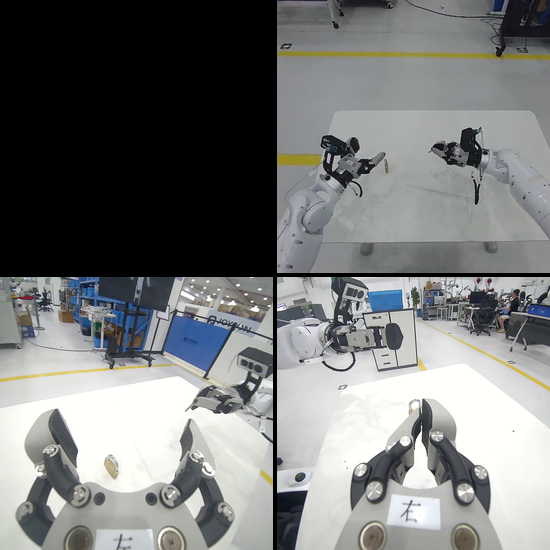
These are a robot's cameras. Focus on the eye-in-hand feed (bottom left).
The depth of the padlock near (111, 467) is 26.8 cm.
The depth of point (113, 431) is 37.4 cm.
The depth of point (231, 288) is 418.6 cm.
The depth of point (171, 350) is 343.1 cm.
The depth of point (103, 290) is 152.8 cm.
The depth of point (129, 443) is 36.0 cm.
